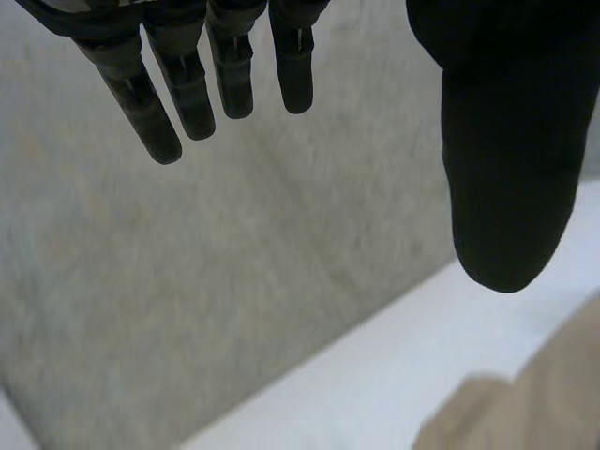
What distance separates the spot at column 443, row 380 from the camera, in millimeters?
I'd say 466 millimeters.

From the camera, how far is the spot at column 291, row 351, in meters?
That's 0.72 meters.

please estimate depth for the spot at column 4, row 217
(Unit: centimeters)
Looks like 62 centimeters.

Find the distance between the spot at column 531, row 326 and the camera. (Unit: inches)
18 inches, roughly.

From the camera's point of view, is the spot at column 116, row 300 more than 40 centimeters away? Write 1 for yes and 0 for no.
1

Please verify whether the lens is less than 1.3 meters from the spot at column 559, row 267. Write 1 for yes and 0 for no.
1

